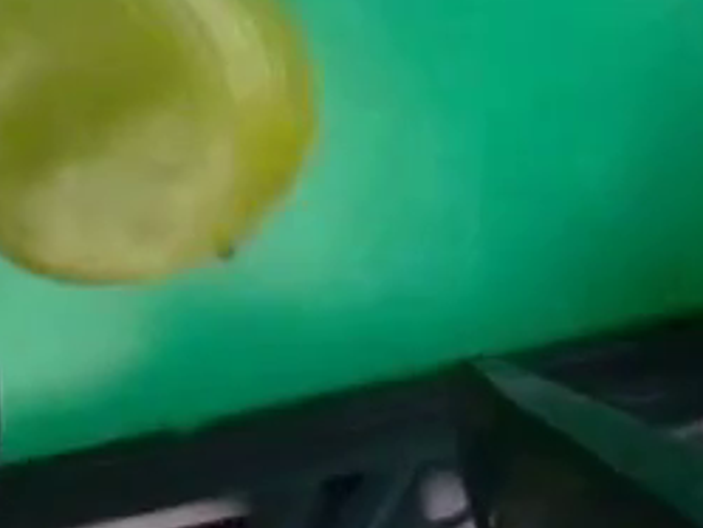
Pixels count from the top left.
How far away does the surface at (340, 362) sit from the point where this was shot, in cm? 18.6 cm.
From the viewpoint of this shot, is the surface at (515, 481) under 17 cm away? Yes.
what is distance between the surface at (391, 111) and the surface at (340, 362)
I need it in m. 0.057 m.
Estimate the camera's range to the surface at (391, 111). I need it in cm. 15.1 cm.
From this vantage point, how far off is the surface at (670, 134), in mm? 172 mm.
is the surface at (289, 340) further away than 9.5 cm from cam Yes.
